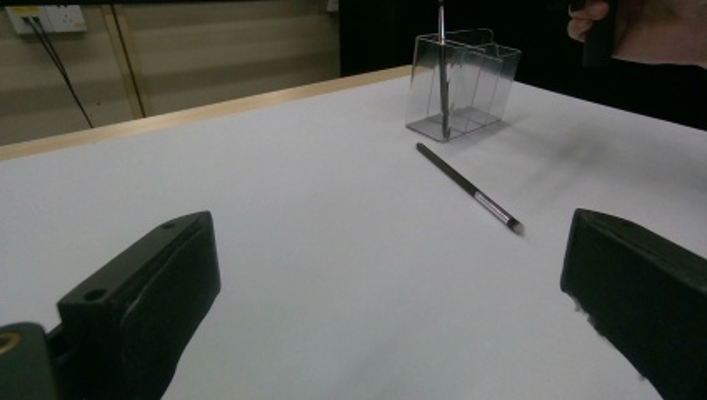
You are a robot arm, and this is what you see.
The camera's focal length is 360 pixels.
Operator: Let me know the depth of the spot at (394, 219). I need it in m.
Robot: 0.281 m.
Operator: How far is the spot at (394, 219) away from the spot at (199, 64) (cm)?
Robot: 141.4 cm.
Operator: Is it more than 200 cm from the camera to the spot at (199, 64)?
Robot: Nope.
